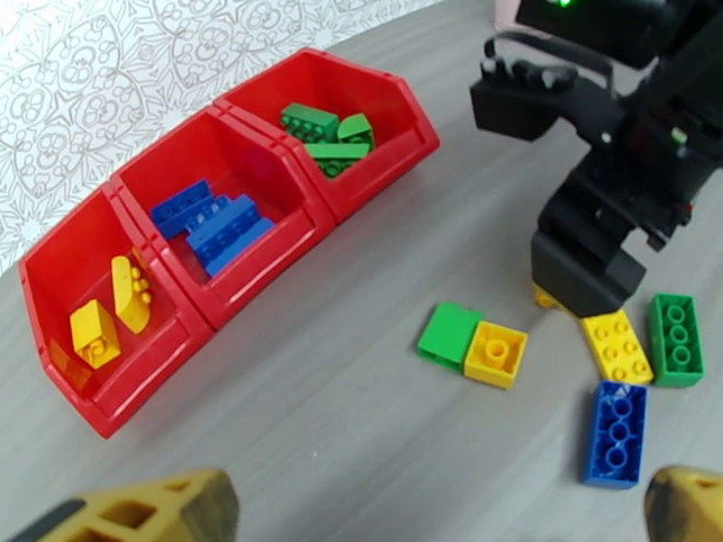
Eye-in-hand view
<question>Planning a pinch grasp on the green brick near (x=444, y=342): how wide is it?
A) 30 mm
B) 55 mm
C) 9 mm
D) 17 mm</question>
<answer>A</answer>
<question>Estimate how far the blue lego near (x=620, y=408) lies from the blue brick near (x=170, y=216) in the physical scene.
A) 600 mm
B) 256 mm
C) 392 mm
D) 167 mm</question>
<answer>C</answer>
<question>Give me the range from the camera to the yellow brick near (x=613, y=342).
A) 618 mm
B) 1273 mm
C) 300 mm
D) 145 mm</question>
<answer>C</answer>
